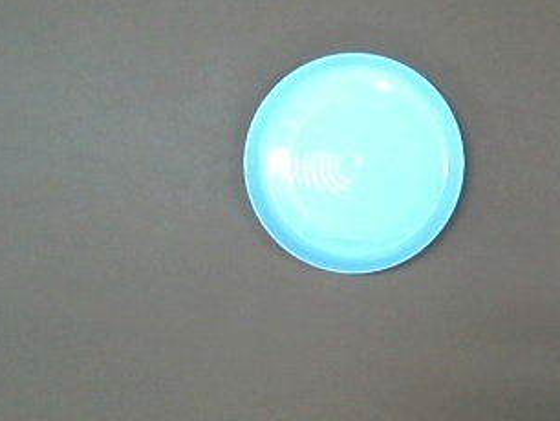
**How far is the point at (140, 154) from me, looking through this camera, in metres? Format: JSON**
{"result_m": 0.646}

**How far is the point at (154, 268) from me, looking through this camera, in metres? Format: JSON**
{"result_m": 0.641}

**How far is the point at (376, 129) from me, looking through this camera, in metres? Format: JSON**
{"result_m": 0.607}

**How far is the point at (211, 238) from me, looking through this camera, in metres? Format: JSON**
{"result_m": 0.633}

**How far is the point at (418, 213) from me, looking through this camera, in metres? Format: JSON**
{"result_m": 0.597}

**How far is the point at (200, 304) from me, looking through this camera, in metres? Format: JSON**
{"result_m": 0.633}

